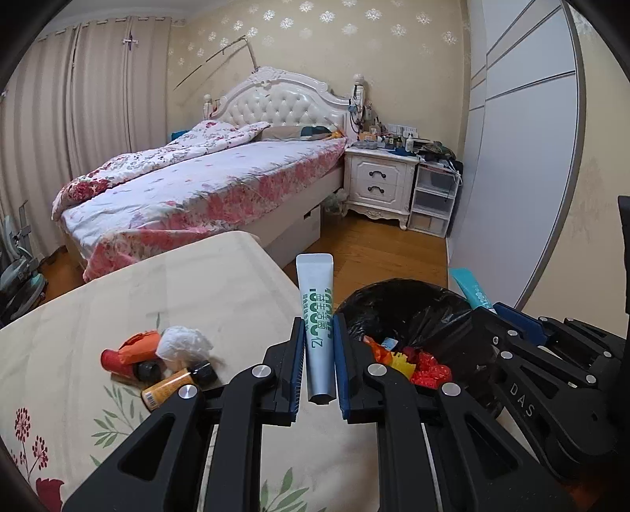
<question>Is the orange wrapper @ (132, 351) more distant from the camera than 30 centimetres? Return a boolean.</question>
<answer>False</answer>
<question>The bed @ (205, 177) — depth, in cm?</question>
<answer>79.4 centimetres.</answer>
<question>in the picture how much farther away the white nightstand @ (380, 179) is than the floral tablecloth @ (158, 284)
Answer in cm.</question>
<answer>136.1 centimetres.</answer>
